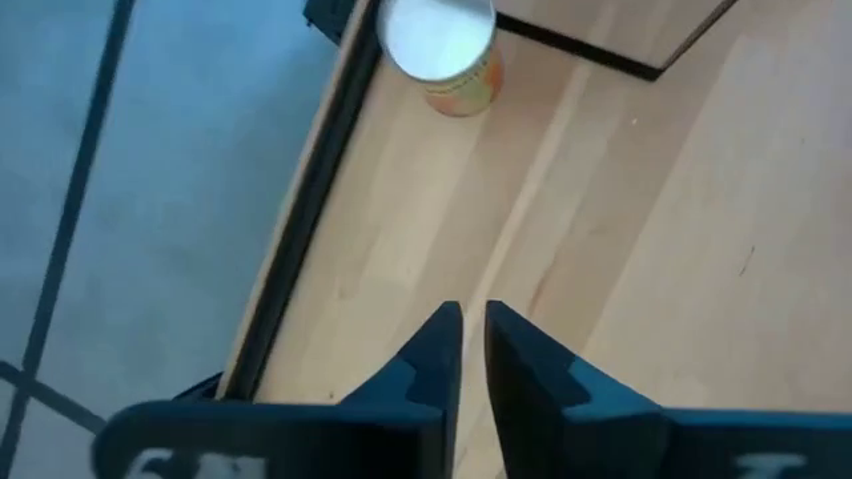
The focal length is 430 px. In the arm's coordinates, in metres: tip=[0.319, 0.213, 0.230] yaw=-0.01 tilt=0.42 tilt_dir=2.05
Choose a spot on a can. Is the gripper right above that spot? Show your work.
Can: at (435, 32)
Where the gripper would land: (505, 273)
Offset right in the picture ≈ -0.034 m
Offset up in the picture ≈ 0.144 m
Picture right, in the arm's axes = (cos(yaw), sin(yaw)) = (cos(-0.01), sin(-0.01)) = (1.000, -0.010)
Picture up, in the arm's axes = (-sin(yaw), cos(yaw)) = (0.010, 1.000)
Move = offset right × picture right + offset up × picture up = -0.034 × (1.000, -0.010) + 0.144 × (0.010, 1.000) = (-0.033, 0.144) m
Goal = tip + move = (0.319, 0.213) + (-0.033, 0.144) = (0.286, 0.357) m
Distance to move = √((-0.033)² + 0.144²) = 0.148 m
Lined up (within 0.02 m)? 0.148 ≥ 0.02, so no
